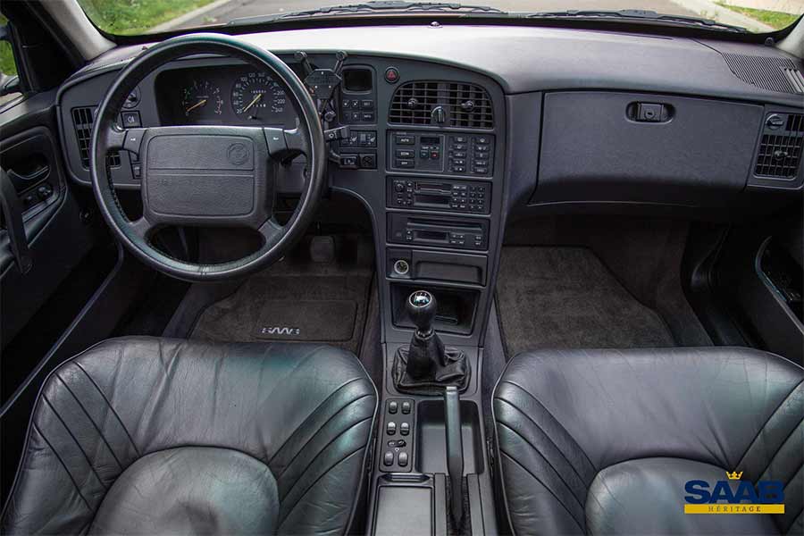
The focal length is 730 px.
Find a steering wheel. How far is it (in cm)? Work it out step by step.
Pixel: (208, 165)
Endpoints: (90, 147), (322, 185)
Span in the image = sqrt((322 - 90)**2 + (185 - 147)**2) = 235 px
Real span ~ 37.5 cm
Depth = focal length * real span / span in the image = 730 * 37.5 / 235 = 116.5 cm
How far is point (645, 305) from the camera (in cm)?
176.7
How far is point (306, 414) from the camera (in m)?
1.080
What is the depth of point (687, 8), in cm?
145.6
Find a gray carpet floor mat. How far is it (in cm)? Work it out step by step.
Pixel: (570, 304)
Endpoints: (498, 282), (672, 336)
Span in the image = sqrt((672 - 498)**2 + (336 - 282)**2) = 182 px
Real span ~ 44.5 cm
Depth = focal length * real span / span in the image = 730 * 44.5 / 182 = 178.5 cm
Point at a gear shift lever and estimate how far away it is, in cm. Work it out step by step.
Pixel: (427, 353)
Endpoints: (415, 291), (435, 394)
Span in the image = sqrt((435 - 415)**2 + (394 - 291)**2) = 105 px
Real span ~ 18.6 cm
Depth = focal length * real span / span in the image = 730 * 18.6 / 105 = 129.3 cm
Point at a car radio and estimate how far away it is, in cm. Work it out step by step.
Pixel: (439, 195)
Endpoints: (388, 190), (489, 198)
Span in the image = sqrt((489 - 388)**2 + (198 - 190)**2) = 101 px
Real span ~ 18.6 cm
Depth = focal length * real span / span in the image = 730 * 18.6 / 101 = 134.4 cm
